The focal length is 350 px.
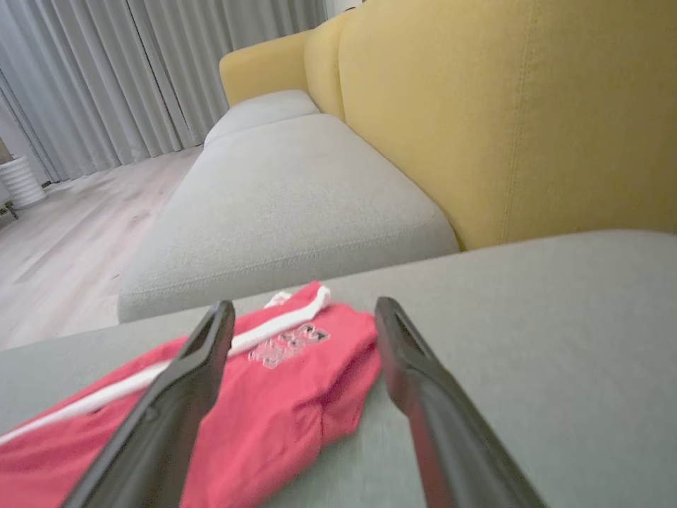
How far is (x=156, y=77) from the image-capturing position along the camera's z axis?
307.8 cm

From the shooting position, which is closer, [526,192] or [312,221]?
[526,192]

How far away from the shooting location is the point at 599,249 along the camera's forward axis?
367mm

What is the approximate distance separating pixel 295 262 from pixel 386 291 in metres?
0.204

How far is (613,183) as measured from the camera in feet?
1.564

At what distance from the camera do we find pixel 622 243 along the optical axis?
37.5 centimetres

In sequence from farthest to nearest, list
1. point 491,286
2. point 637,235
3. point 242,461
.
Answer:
point 637,235
point 491,286
point 242,461

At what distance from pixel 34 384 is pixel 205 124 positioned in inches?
137.08

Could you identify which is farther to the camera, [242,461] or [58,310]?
[58,310]

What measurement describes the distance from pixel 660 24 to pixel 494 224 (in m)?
0.262

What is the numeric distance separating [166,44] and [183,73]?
0.254 m

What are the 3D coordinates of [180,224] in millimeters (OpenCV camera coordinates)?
(-292, -55, 623)

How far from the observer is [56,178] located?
3.261 meters

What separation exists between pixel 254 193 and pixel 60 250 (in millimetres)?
1593

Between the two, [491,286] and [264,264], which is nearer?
[491,286]

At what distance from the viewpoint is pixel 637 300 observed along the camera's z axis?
28.6 centimetres

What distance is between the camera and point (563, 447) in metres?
0.189

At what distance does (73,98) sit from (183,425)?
4.054 m

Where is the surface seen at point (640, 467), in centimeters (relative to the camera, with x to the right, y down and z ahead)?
(15.2, 10.7, 17.6)

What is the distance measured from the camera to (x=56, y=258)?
61.54 inches

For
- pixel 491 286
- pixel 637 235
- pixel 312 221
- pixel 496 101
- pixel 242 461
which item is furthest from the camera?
pixel 312 221

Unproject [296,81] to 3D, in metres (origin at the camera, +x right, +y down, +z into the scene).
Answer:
(-0.302, -1.213, 2.537)

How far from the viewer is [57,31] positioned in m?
2.778
